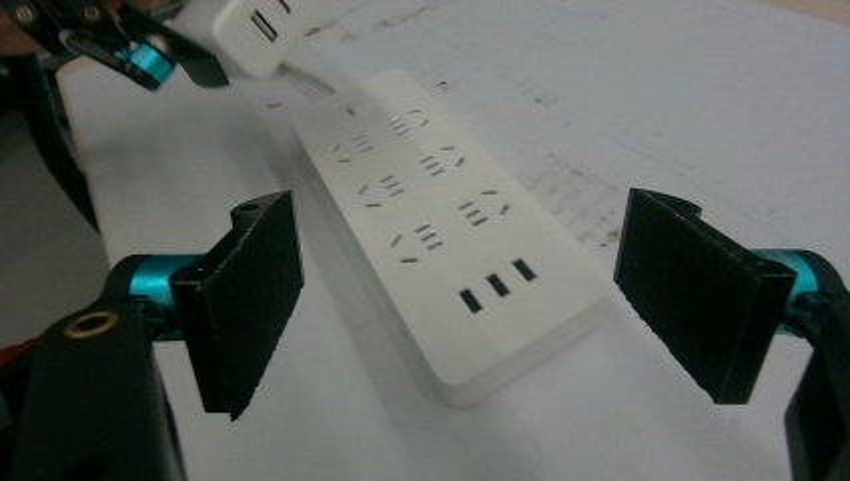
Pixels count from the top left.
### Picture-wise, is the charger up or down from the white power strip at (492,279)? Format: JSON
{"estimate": "up"}

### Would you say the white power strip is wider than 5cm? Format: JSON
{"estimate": true}

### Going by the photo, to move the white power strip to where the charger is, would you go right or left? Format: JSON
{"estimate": "left"}

